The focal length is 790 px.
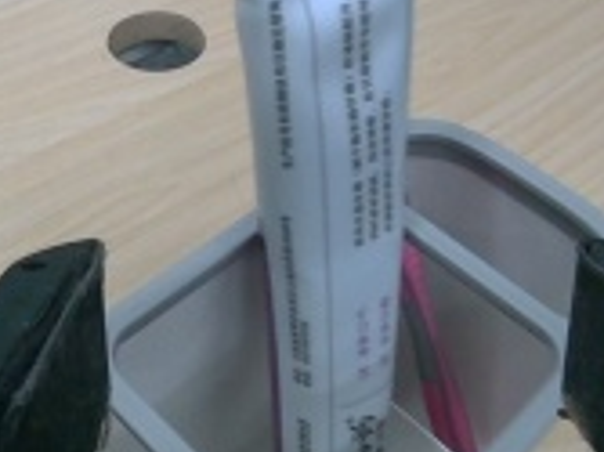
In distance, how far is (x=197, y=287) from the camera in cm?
17.2

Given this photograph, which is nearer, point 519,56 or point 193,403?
point 193,403

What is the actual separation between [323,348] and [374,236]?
2.8 centimetres

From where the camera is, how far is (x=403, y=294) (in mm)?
194

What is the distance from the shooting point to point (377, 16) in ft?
0.464

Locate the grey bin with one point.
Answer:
[584, 233]

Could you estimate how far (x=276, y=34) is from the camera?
135mm

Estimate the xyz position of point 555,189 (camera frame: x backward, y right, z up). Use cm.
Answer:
(-19.5, 6.2, 0.9)

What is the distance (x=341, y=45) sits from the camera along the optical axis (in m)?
0.140

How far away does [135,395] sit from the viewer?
149 millimetres

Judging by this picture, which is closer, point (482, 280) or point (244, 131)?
point (482, 280)

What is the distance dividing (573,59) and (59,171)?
270 millimetres

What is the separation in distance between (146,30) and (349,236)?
29.2cm

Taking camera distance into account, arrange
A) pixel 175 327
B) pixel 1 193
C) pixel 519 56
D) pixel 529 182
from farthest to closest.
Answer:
pixel 519 56, pixel 1 193, pixel 529 182, pixel 175 327

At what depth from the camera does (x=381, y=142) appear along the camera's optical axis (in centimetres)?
15.4

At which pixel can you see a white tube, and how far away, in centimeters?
(327,164), 15.0 centimeters

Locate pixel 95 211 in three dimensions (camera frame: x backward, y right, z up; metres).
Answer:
(-0.321, -0.085, 0.006)

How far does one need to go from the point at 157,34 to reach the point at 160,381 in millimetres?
282

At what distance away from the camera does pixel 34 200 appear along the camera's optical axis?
12.65 inches
